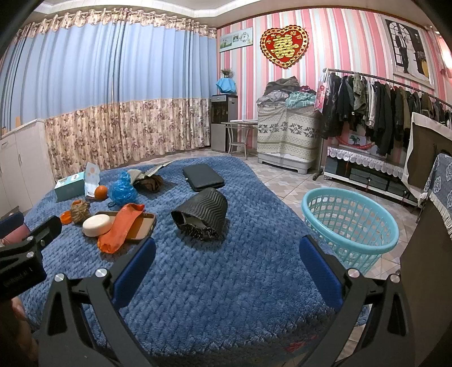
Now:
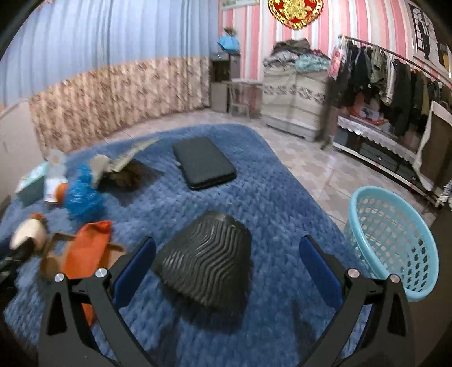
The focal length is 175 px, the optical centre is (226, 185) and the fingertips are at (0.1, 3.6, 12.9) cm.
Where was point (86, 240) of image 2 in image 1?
[127, 211]
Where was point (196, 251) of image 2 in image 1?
[199, 201]
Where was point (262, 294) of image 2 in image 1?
[234, 234]
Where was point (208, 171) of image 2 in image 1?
[206, 181]
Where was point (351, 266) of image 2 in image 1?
[298, 227]
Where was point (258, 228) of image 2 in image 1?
[235, 207]
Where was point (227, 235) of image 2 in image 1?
[214, 196]
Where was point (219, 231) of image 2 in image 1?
[212, 194]
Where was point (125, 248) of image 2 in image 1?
[154, 215]
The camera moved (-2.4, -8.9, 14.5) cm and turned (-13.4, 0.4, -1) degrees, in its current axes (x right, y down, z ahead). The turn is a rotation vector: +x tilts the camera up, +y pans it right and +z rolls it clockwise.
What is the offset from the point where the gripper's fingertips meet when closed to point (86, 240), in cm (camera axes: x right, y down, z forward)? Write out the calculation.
In image 1: (127, 211)
Lens distortion: too large to triangulate
Depth ≈ 14.8 cm
Right of the camera ≈ -16.7 cm
Down from the camera ≈ 6.6 cm
Offset = (right, down, depth) − fingertips = (-16.7, 6.6, 14.8) − (0.1, 3.6, 12.9) = (-16.8, 3.0, 1.9) cm
Between the fingers? no
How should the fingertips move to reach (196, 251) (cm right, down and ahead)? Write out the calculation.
In image 1: (199, 201)
Lens distortion: small
Without the rotation = (199, 201) rotated by (13.4, -0.4, 1) degrees = (198, 159)
Parallax in y = 159 − 251 = -92 px
Pixels from centre = 159 − 185 = -26 px
Depth = (focal length × move down − pixels from centre × move ahead) ÷ parallax = (175 × (-8.9) − (-26) × 14.5) ÷ (-92) = (-1557.5 − (-377)) ÷ (-92) = -1180.5 ÷ (-92) = 12.8 cm
Right of the camera ≈ -2.4 cm
Down from the camera ≈ 5.1 cm
Offset = (right, down, depth) − fingertips = (-2.4, 5.1, 12.8) − (0.1, 3.6, 12.9) = (-2.5, 1.5, -0.1) cm
Between the fingers? maybe
